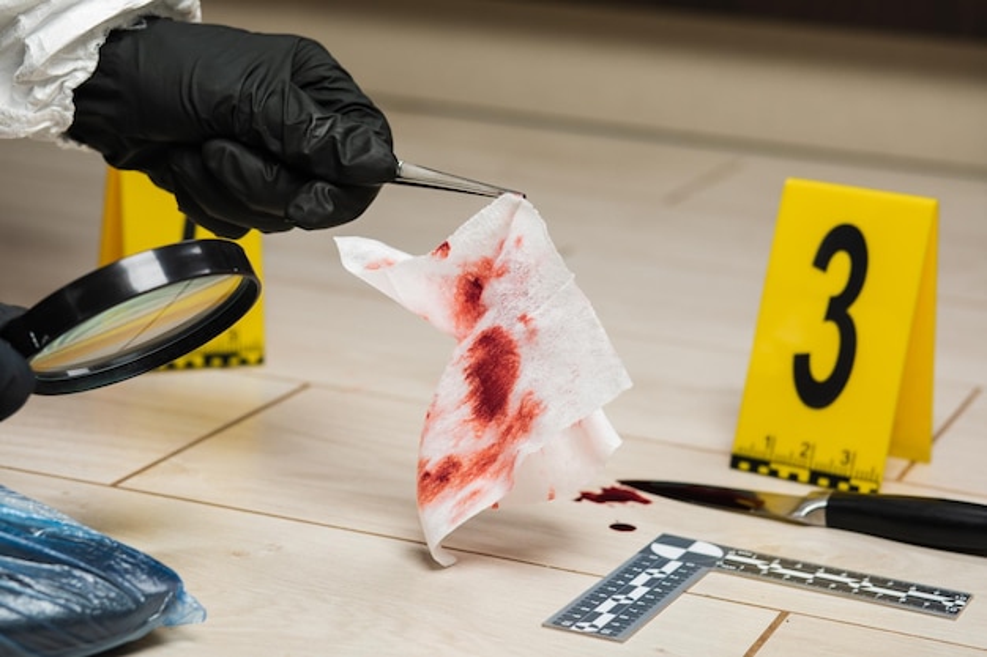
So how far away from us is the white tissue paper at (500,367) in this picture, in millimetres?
Around 938 millimetres
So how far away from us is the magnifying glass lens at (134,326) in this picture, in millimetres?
Around 889 millimetres
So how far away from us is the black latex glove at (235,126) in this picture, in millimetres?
Around 991 millimetres
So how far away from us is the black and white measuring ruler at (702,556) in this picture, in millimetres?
Around 957 millimetres
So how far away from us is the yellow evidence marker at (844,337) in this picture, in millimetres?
Around 1050 millimetres
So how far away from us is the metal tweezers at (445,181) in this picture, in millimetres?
Around 942 millimetres
